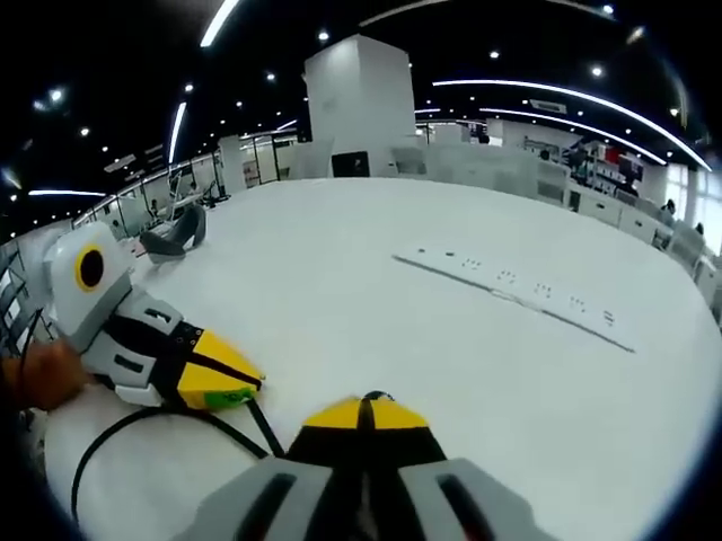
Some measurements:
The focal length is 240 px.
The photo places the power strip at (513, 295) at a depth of 19.2cm.
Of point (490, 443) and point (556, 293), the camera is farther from point (556, 293).
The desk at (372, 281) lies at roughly 23.6cm from the camera.
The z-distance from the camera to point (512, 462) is 7.8cm.
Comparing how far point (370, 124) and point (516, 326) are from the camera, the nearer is point (516, 326).
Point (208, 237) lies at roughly 47.0cm from the camera.
